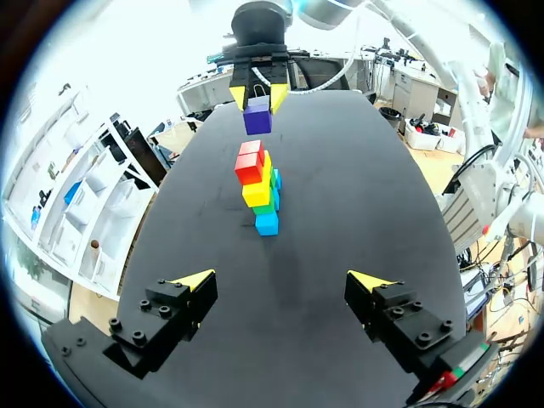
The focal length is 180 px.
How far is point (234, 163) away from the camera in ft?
1.389

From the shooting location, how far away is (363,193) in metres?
0.310

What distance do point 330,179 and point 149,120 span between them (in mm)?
2659

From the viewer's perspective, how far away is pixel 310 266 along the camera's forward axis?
0.250 meters

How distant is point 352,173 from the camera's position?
344mm

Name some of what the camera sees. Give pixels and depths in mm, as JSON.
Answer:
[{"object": "red cubes", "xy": [251, 164], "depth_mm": 219}]

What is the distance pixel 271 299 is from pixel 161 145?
150.9 cm

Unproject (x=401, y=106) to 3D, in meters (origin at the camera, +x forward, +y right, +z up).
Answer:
(1.426, 1.366, 1.139)

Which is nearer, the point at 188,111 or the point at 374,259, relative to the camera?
the point at 374,259

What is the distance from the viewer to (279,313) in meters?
0.215

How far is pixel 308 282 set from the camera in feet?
0.772

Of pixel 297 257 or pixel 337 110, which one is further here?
pixel 337 110

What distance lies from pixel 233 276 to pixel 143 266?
0.222m

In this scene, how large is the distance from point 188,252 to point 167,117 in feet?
9.150

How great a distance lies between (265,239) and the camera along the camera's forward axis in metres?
0.289

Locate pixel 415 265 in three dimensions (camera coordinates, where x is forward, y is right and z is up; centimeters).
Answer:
(21.2, 21.3, -9.1)

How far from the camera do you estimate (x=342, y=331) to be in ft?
0.604

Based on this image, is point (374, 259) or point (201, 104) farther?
point (201, 104)
